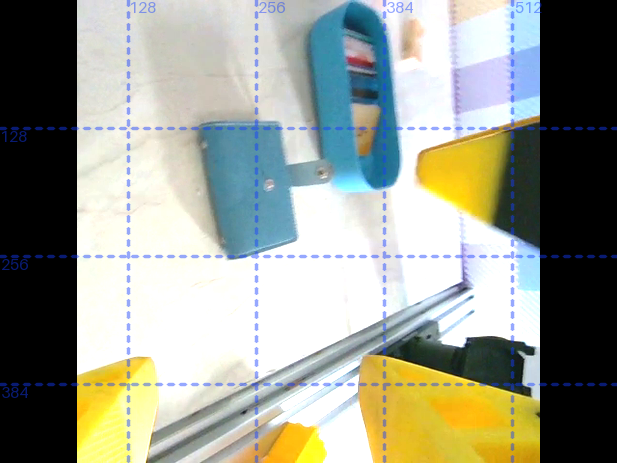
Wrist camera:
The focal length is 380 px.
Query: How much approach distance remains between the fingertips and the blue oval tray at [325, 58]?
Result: Approximately 33.5 centimeters.
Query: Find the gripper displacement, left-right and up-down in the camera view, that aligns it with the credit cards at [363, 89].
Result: Move 12.0 centimeters to the right and 3.3 centimeters up to align with the credit cards at [363, 89].
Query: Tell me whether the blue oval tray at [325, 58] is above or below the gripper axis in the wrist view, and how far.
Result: Go 6.4 centimeters up.
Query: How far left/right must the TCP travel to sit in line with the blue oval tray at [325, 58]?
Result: It comes to 7.0 centimeters to the right.
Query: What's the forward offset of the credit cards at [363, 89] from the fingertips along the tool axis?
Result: 37.1 centimeters.
